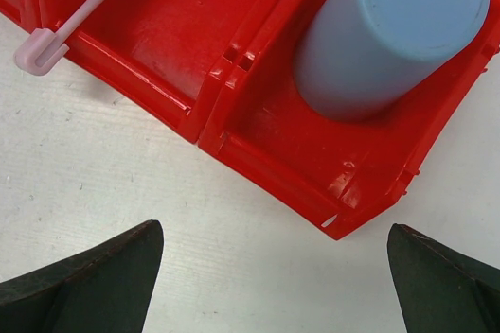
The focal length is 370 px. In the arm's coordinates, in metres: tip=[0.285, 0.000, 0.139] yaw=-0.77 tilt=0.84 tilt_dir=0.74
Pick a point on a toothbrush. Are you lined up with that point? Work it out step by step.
Toothbrush: pixel (44, 48)
Where the gripper would land if lowered straight down: (264, 202)
Gap right in the image ≈ -0.134 m
Gap up in the image ≈ 0.098 m
Image right, in the arm's axes = (cos(yaw), sin(yaw)) = (cos(-0.77), sin(-0.77)) = (0.718, -0.696)
Image up, in the arm's axes = (-sin(yaw), cos(yaw)) = (0.696, 0.718)
Move = gap right × image right + gap up × image up = -0.134 × (0.718, -0.696) + 0.098 × (0.696, 0.718) = (-0.028, 0.164) m
Goal = tip + move = (0.285, 0.000) + (-0.028, 0.164) = (0.257, 0.164) m
Distance to move = √((-0.028)² + 0.164²) = 0.166 m
Lined up (within 0.02 m)? 0.166 ≥ 0.02, so no
